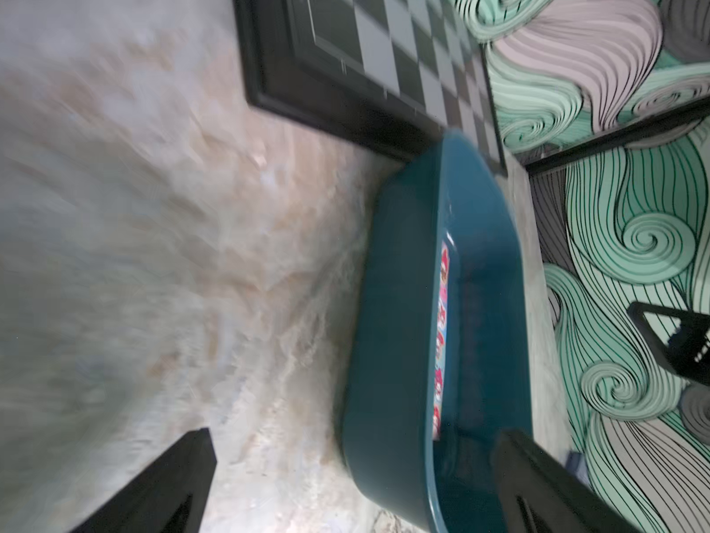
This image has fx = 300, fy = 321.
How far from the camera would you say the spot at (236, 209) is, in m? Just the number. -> 0.150
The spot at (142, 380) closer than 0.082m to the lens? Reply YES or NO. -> NO.
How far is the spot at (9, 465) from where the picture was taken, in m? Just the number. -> 0.085
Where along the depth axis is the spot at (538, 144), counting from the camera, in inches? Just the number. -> 27.7
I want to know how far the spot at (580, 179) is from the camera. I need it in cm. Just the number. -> 71.5
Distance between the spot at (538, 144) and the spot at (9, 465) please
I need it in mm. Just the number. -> 874
